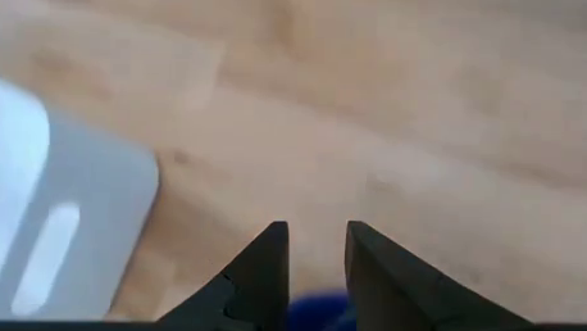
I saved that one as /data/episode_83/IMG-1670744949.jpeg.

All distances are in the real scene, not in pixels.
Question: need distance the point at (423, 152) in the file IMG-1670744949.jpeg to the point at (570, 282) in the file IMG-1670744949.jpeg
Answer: ~74mm

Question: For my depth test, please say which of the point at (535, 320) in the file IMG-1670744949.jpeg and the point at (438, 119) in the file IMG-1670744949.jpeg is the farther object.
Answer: the point at (438, 119) in the file IMG-1670744949.jpeg

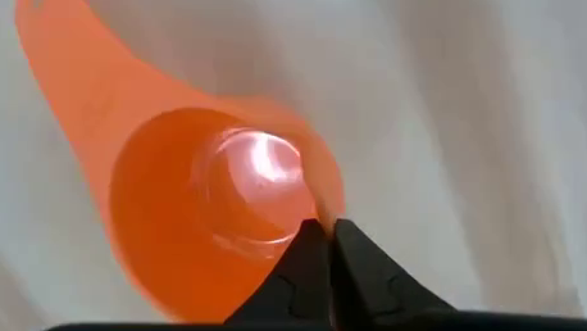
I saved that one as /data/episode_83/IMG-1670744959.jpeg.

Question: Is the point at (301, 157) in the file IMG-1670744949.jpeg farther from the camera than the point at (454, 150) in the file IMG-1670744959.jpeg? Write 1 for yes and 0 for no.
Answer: 1

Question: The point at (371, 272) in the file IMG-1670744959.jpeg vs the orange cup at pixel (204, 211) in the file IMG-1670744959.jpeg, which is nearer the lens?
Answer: the point at (371, 272) in the file IMG-1670744959.jpeg

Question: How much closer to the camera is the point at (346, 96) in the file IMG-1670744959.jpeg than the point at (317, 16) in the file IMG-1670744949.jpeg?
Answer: 63mm

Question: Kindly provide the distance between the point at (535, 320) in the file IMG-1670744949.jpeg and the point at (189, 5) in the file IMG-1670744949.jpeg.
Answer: ~255mm

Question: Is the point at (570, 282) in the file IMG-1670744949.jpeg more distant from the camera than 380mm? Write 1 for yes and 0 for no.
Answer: 0

